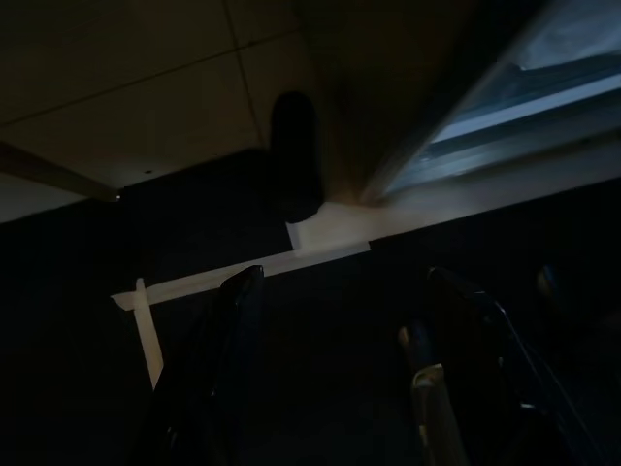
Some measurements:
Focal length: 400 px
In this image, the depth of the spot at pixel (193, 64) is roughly 0.658 m.
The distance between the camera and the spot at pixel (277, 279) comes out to 0.624 m.
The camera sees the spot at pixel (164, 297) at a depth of 0.641 m.
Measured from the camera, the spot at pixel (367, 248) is 0.615 m away.
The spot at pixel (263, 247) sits 0.630 m from the camera.
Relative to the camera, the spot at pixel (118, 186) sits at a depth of 0.660 m.
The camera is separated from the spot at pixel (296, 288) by 0.622 m.
